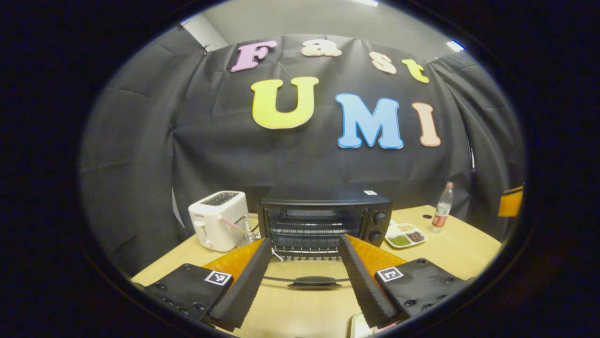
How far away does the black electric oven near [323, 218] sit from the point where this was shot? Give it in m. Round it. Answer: ~0.56m.
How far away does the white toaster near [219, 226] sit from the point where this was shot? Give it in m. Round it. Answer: ~0.37m.
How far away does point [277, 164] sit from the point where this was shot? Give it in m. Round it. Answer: ~0.69m.
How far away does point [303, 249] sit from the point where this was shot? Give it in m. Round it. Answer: ~0.39m.
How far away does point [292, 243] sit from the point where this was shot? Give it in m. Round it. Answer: ~0.42m.
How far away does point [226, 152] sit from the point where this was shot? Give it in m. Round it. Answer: ~0.69m.
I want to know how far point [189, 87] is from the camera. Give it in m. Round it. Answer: ~0.67m.
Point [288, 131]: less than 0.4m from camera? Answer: No.
